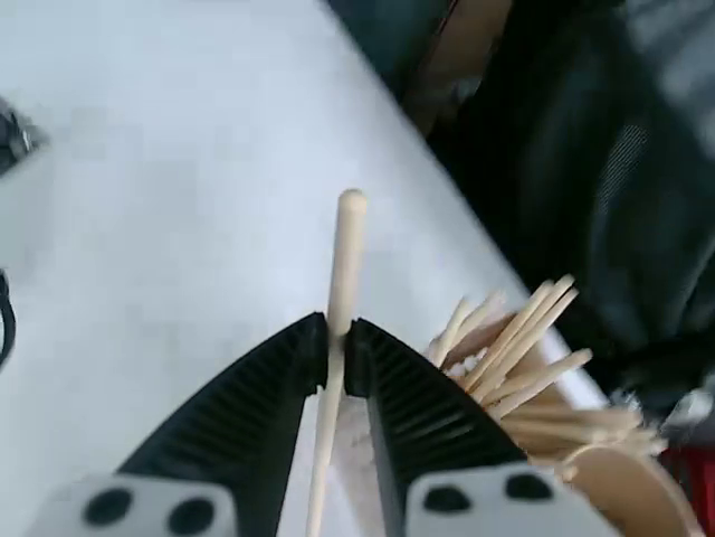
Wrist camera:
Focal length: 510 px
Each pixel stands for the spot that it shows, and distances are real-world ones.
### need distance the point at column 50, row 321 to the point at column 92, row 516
31.3 centimeters.

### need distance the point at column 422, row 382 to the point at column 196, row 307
30.1 centimeters.

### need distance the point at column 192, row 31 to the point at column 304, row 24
13.1 centimeters.

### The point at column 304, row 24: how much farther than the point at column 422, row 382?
47.2 centimeters.

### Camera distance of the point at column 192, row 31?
51.6 centimeters.

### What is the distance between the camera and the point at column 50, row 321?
33.8 centimeters.

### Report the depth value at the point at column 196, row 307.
38.0 centimeters.

